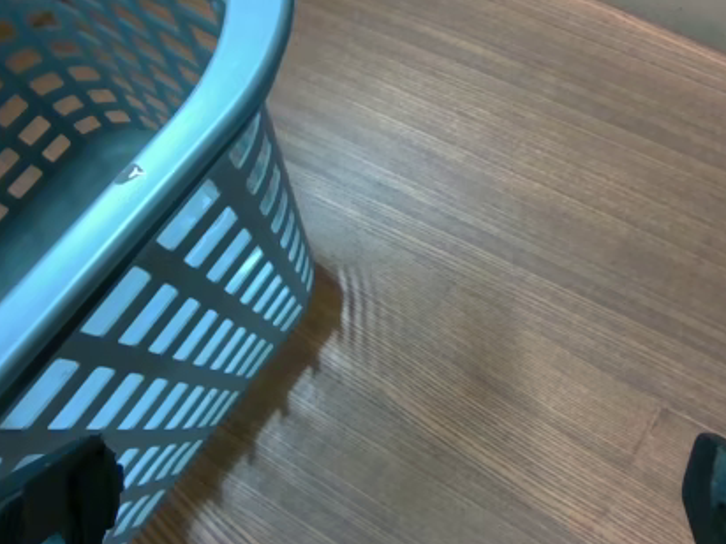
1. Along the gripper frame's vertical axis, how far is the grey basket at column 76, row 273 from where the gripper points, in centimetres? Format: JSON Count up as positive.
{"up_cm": 0.8}
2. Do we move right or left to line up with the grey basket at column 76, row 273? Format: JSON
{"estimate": "left"}
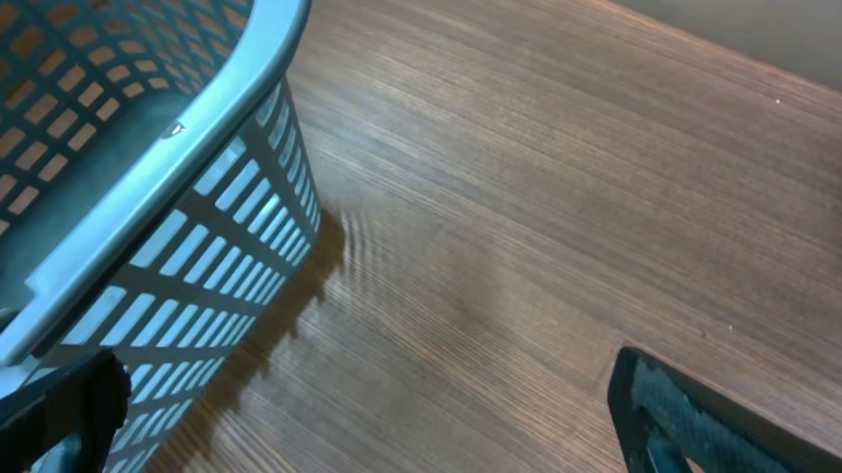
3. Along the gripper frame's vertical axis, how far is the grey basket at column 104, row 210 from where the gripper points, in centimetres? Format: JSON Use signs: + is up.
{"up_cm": 0.7}
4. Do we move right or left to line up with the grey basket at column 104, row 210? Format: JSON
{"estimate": "left"}
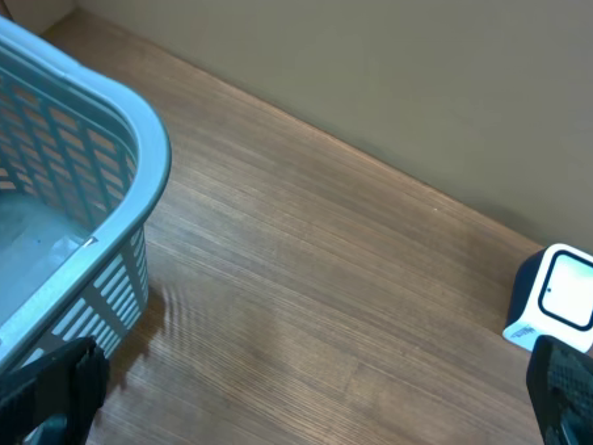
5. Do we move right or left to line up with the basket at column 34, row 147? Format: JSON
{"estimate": "left"}
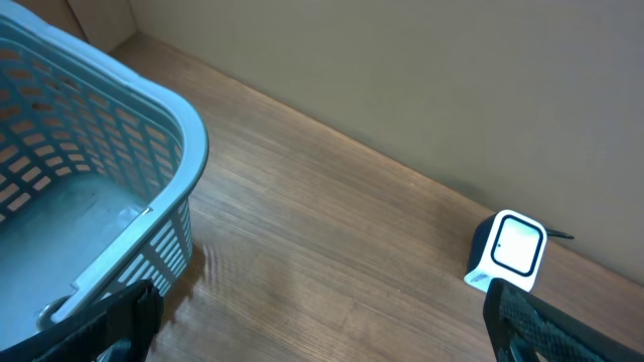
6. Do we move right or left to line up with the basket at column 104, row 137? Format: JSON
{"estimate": "left"}
